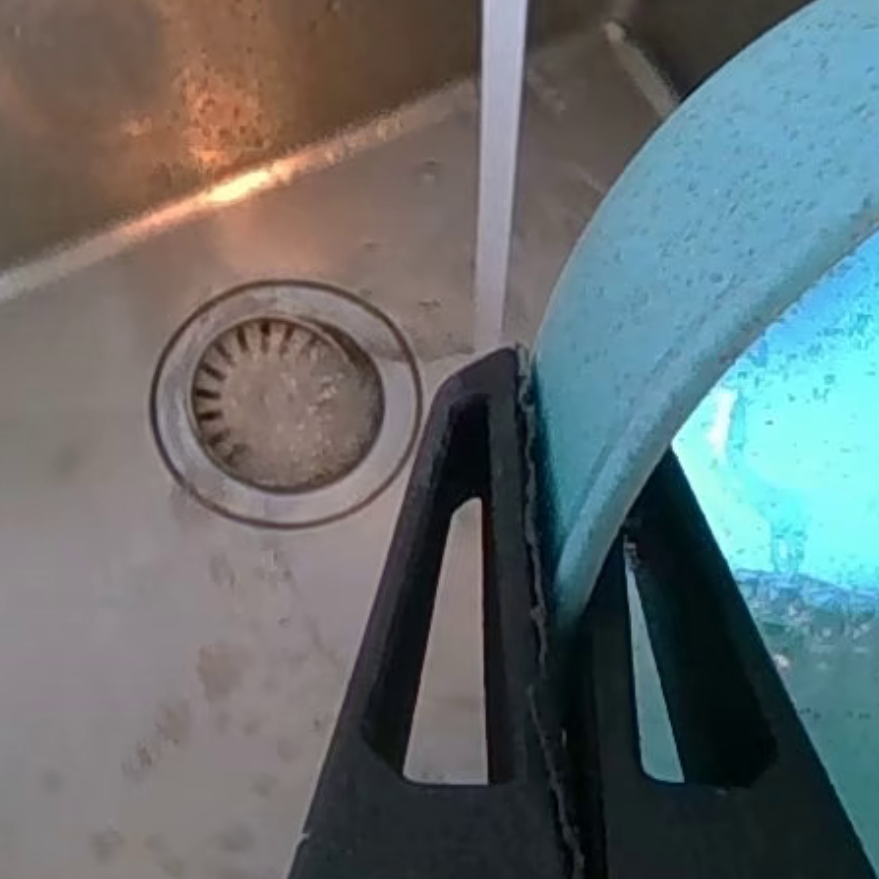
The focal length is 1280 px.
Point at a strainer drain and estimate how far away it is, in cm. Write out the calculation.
Position in the image: (286, 388)
Edges: (286, 282), (286, 526)
Size in pixels = 526 − 282 = 244 px
Actual size ≈ 11.3 cm
Distance = focal length × actual size ÷ size in pixels = 1280 × 11.3 ÷ 244 = 59.3 cm
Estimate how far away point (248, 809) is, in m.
0.500
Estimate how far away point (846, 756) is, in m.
0.157
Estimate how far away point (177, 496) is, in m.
0.544
